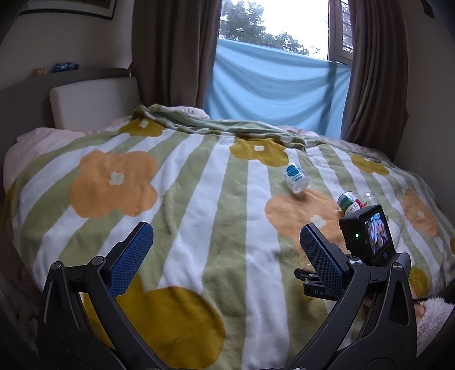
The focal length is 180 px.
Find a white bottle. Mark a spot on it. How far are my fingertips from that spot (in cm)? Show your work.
Where the fingertips would meet: pixel (227, 220), depth ≈ 13.1 cm
White bottle: pixel (296, 178), depth ≈ 48.0 cm
Forward = object depth - fingertip depth = 48.0 - 13.1 = 34.9 cm
Right of the fingertips ≈ 19.8 cm
Down from the fingertips ≈ -2.5 cm
Straight-line distance = √(forward² + right² + down²) = √(34.9² + 19.8² + (-2.5)²) = 40.2 cm
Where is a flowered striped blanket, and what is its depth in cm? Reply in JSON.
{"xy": [215, 296], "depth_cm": 21.8}
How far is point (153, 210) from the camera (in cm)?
37.3
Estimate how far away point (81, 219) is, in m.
0.274
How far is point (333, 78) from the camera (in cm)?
100.9
